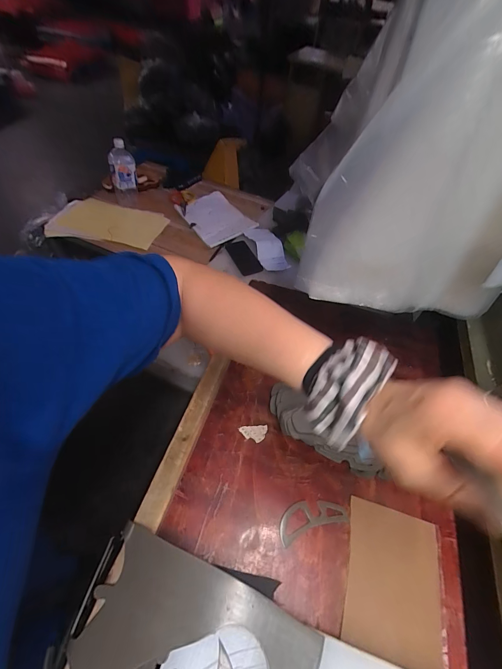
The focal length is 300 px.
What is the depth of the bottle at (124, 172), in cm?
109.6
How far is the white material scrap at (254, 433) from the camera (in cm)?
48.9
